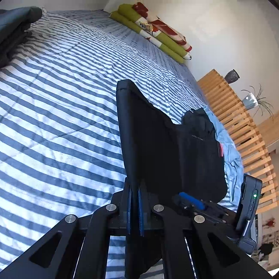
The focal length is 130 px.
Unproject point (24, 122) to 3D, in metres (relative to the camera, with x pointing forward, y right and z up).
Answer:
(0.124, -0.152, 0.025)

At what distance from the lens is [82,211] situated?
11.9 centimetres

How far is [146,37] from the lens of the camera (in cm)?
98.6

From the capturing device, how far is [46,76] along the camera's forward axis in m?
0.184

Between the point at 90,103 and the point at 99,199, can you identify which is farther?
the point at 90,103

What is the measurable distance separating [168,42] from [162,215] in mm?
1418

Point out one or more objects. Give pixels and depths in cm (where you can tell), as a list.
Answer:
- wooden slatted rail [240, 128]: 78.4 cm
- pants [144, 133]

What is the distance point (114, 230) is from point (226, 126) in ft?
3.640

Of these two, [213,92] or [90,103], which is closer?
[90,103]

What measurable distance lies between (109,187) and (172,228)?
0.379ft

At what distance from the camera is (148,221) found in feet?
0.210

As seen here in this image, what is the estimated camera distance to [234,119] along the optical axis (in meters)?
0.850

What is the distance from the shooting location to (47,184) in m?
0.112

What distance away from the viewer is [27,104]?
137 millimetres

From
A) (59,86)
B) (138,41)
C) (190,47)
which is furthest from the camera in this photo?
(190,47)

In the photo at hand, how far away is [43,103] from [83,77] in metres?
0.117

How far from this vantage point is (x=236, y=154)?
0.509 m

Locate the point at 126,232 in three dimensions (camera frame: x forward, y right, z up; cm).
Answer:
(6.0, -0.7, -5.2)
